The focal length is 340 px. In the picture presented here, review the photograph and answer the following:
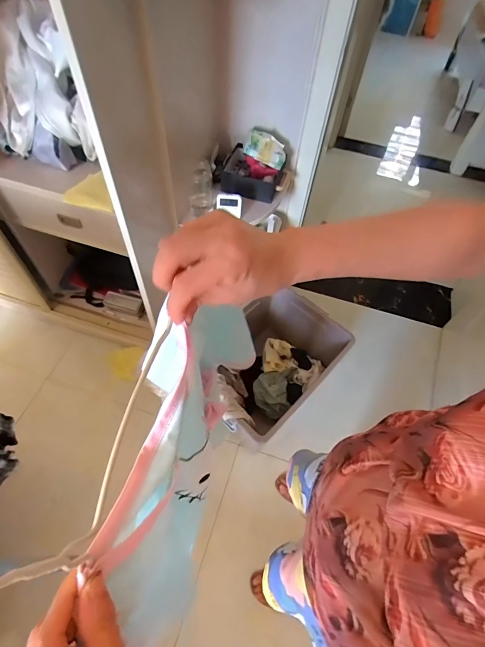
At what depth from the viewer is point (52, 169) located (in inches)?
38.31

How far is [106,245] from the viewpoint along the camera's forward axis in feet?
3.355

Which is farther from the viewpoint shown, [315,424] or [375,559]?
[315,424]

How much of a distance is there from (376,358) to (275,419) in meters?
0.528

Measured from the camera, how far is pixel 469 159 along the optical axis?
1858 millimetres

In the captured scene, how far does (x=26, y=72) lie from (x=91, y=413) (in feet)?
3.759

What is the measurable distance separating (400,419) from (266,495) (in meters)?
0.919

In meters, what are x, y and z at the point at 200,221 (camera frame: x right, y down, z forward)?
(-0.032, -0.077, 0.258)

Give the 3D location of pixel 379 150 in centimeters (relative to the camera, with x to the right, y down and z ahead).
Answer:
(83.8, -106.0, 210.6)

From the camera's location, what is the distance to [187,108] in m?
1.128

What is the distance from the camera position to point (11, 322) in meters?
1.652

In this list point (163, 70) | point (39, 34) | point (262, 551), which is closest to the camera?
point (39, 34)

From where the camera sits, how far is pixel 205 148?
1248 millimetres

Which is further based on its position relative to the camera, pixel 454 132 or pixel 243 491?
pixel 454 132

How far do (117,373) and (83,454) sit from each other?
341 millimetres

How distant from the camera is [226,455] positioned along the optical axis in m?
1.239

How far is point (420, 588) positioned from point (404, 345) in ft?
4.452

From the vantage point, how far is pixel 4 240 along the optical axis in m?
1.059

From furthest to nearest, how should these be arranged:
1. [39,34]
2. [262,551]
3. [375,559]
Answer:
[262,551] → [39,34] → [375,559]

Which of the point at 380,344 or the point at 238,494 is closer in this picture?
the point at 238,494

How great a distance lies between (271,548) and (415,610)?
3.794 ft

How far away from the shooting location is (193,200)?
1.016m

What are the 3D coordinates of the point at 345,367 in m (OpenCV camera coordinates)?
(0.425, 0.181, 1.421)
